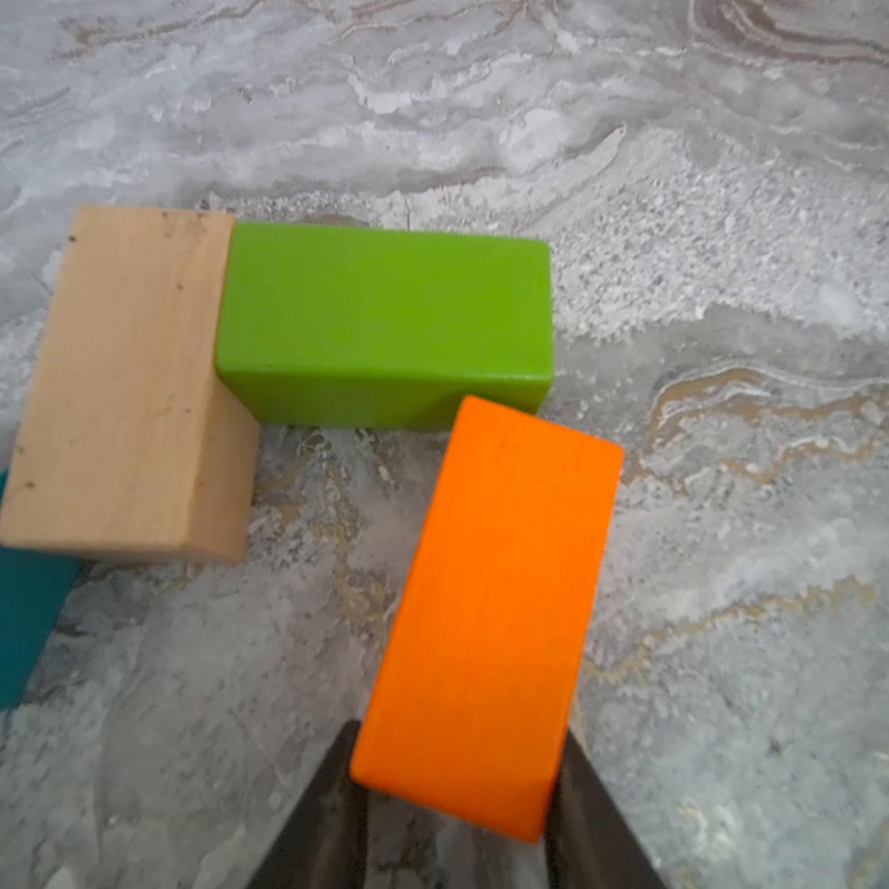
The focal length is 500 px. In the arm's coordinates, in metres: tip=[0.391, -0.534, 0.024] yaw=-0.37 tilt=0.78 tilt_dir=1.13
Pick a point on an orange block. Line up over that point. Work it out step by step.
Orange block: pixel (493, 616)
Going straight down, the gripper lands at: (453, 736)
Offset right in the image ~ 0.004 m
Offset up in the image ~ 0.021 m
Image right, in the arm's axes = (cos(yaw), sin(yaw)) = (cos(-0.37), sin(-0.37)) = (0.932, -0.362)
Image up, in the arm's axes = (-sin(yaw), cos(yaw)) = (0.362, 0.932)
Move = offset right * image right + offset up * image up = 0.004 * (0.932, -0.362) + 0.021 * (0.362, 0.932) = (0.011, 0.018) m
Goal = tip + move = (0.391, -0.534) + (0.011, 0.018) = (0.402, -0.516) m
Distance to move = sqrt(0.011**2 + 0.018**2) = 0.021 m
Lined up before moving (within 0.02 m)? 0.021 >= 0.02, so no
